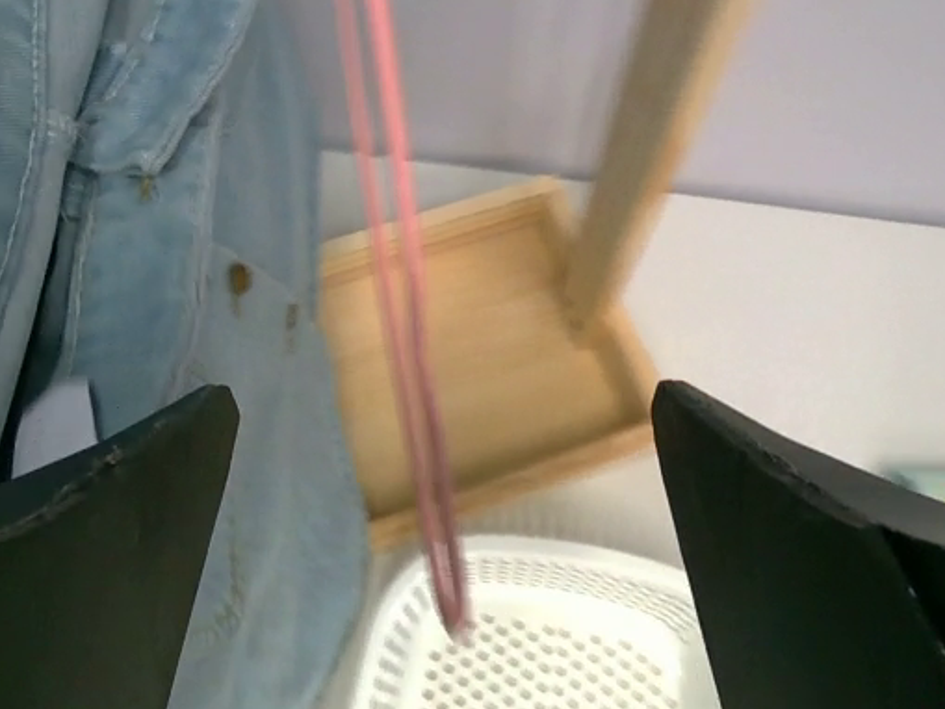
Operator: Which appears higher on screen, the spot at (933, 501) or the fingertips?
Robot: The fingertips.
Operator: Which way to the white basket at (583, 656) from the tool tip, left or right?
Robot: Right.
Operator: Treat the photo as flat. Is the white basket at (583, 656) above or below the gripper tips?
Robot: Below.
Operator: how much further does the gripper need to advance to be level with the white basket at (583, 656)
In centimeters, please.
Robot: About 3.2 centimeters.
